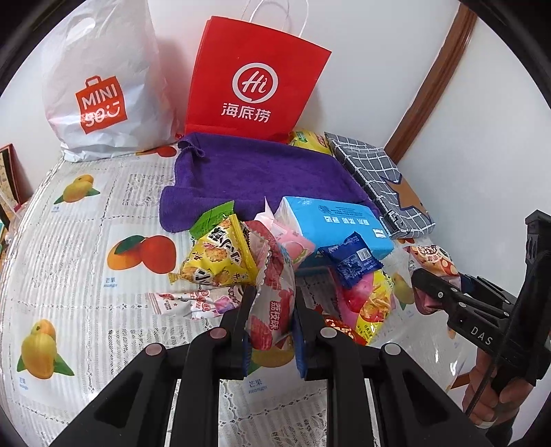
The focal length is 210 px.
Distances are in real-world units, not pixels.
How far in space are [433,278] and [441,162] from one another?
0.63 m

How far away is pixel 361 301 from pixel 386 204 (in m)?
0.26

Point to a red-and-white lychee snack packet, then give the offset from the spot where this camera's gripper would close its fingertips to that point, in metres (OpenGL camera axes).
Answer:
[274, 292], offset (0.001, 0.011, 0.038)

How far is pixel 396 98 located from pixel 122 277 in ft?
2.70

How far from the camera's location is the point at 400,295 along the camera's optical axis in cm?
28.6

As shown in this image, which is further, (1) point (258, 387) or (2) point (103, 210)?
(2) point (103, 210)

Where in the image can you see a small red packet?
(346, 330)

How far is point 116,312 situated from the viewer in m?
0.15

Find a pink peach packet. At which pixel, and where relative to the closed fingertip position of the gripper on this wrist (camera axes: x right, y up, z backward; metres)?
(293, 246), offset (0.021, 0.028, -0.076)

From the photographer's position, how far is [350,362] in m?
0.06

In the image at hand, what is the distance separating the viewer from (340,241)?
229mm

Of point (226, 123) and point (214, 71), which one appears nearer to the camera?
point (214, 71)

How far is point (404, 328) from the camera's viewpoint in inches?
9.42

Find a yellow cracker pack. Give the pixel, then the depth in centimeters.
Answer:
(217, 260), 16.7 centimeters

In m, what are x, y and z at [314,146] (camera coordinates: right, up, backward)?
(0.105, 0.228, -0.479)

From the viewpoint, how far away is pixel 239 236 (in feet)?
0.66

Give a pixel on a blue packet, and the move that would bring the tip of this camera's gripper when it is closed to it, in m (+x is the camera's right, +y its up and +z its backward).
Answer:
[351, 263], offset (0.080, 0.010, -0.070)

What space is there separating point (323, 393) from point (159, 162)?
40.6 centimetres

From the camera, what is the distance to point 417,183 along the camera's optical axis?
0.61m

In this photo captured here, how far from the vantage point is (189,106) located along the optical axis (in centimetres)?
31.3

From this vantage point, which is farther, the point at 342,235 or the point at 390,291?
the point at 342,235

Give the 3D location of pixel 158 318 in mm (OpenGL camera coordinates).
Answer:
(-105, -74, -166)
